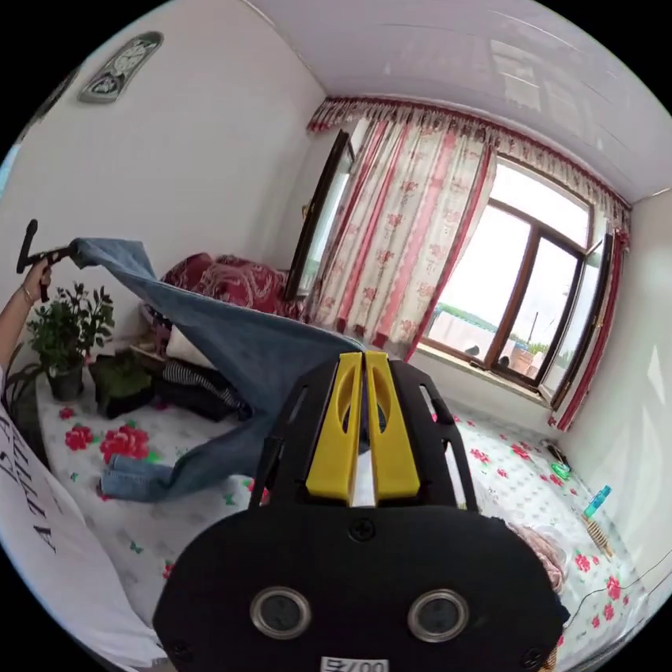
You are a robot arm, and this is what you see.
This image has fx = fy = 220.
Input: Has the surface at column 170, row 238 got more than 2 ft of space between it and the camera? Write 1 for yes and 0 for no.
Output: 1
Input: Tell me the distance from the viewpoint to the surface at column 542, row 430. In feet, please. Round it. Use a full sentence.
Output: The depth at the surface at column 542, row 430 is 7 ft.
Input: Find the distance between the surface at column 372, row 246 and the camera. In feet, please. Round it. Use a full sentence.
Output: Relative to the camera, the surface at column 372, row 246 sits at a depth of 7 ft.
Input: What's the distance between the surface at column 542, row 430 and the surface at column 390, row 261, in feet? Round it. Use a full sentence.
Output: The straight-line distance between the surface at column 542, row 430 and the surface at column 390, row 261 is 10 ft.
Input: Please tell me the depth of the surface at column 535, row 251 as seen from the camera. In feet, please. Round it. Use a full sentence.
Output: The surface at column 535, row 251 has a depth from the camera of 6 ft.
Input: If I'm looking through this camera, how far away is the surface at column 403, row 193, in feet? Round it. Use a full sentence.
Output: Looking through the camera, the surface at column 403, row 193 is about 7 ft away.
